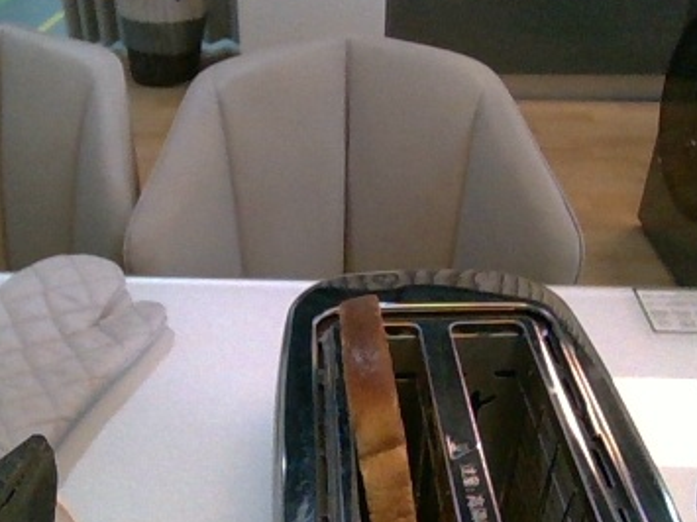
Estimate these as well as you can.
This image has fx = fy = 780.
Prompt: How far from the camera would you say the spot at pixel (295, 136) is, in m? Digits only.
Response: 0.910

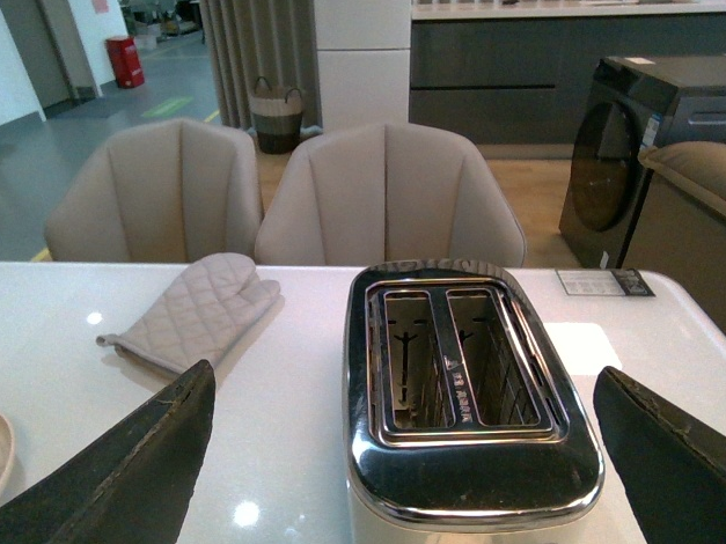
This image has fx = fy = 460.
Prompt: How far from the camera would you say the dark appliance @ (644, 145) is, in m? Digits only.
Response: 1.615

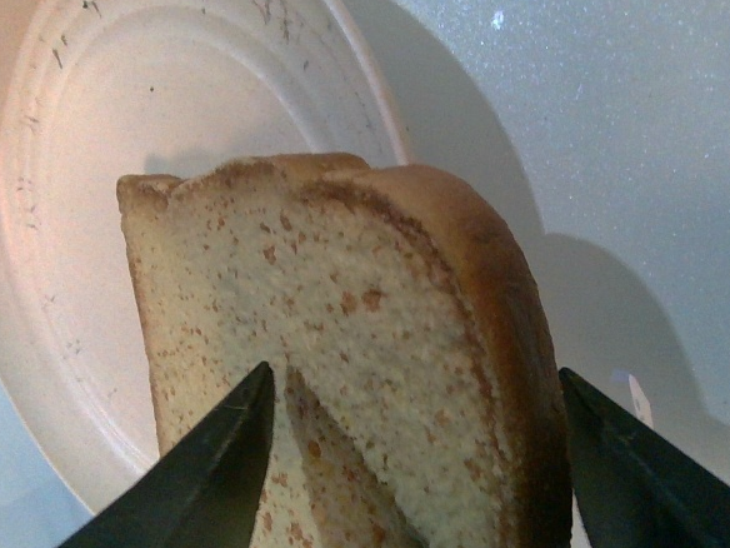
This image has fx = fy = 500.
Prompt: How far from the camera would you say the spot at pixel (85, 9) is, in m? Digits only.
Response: 0.166

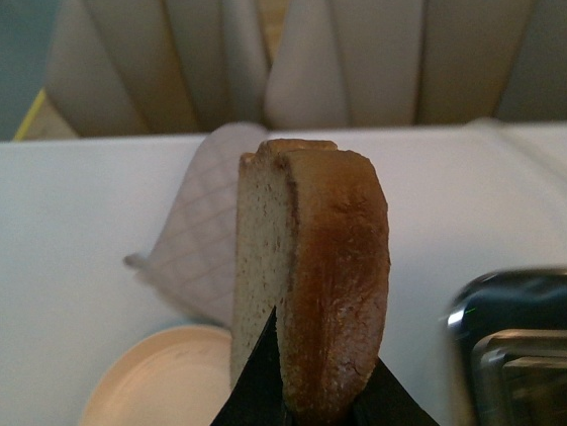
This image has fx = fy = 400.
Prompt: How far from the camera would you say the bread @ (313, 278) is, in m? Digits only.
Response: 0.064

